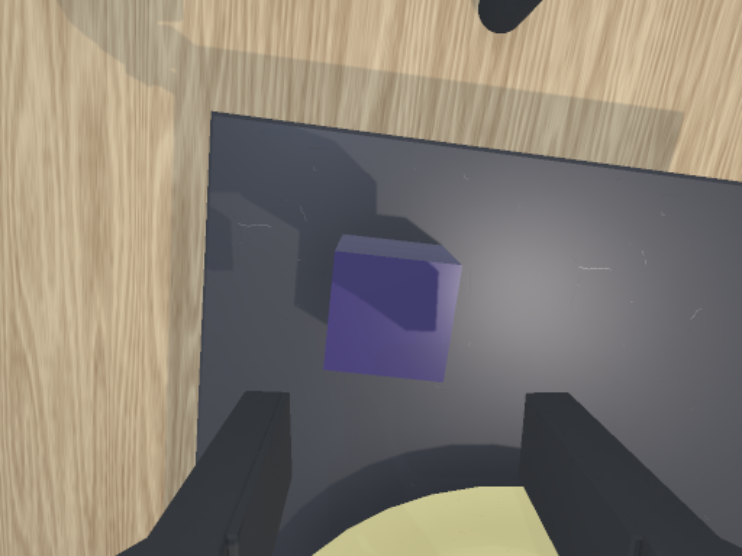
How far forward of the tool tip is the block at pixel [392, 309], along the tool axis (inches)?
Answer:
I'd say 2.4 inches.
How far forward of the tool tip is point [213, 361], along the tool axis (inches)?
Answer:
I'd say 4.2 inches.
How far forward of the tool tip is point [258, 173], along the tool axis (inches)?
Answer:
I'd say 4.2 inches.
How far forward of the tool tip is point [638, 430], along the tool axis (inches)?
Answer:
I'd say 4.2 inches.
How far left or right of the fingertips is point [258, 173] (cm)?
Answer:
5.7 centimetres left, more or less.
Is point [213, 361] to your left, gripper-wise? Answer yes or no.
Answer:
yes
